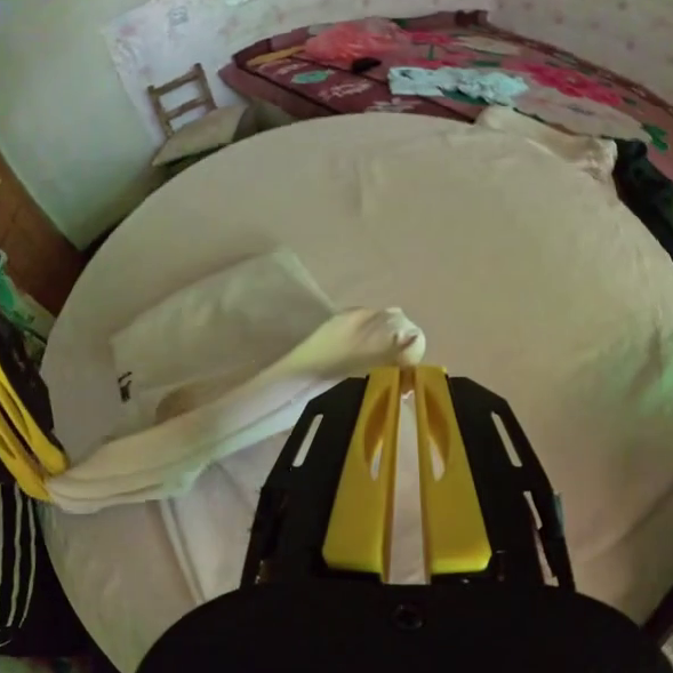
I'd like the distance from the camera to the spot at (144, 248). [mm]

Somewhere near 483 mm.

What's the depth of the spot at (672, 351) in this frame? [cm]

Estimated at 22.9 cm.

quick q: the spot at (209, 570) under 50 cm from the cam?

Yep.

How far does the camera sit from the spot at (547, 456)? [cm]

I'd say 22.1 cm.

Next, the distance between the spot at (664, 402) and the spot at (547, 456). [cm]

The distance is about 15.7 cm.

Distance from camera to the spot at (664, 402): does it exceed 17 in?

Nope.

